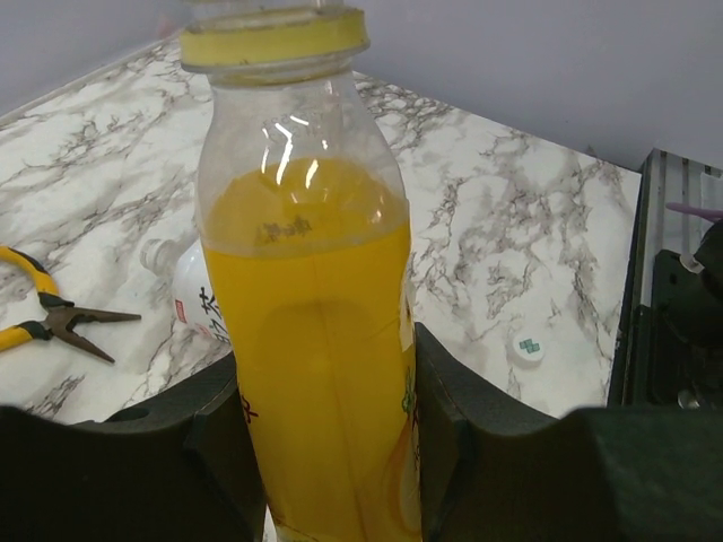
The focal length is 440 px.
1. Need depth of the yellow bottle at x=318, y=340 from the camera. Use centimetres.
7.7 cm
2. Roughly how far is the yellow bottle at x=318, y=340 from the surface at x=177, y=136 in the actual scene? Use centimetres.
53.8 cm
3. How far away does the surface at x=177, y=136 sit from the point where this was shot? Use centimetres.
53.4 cm
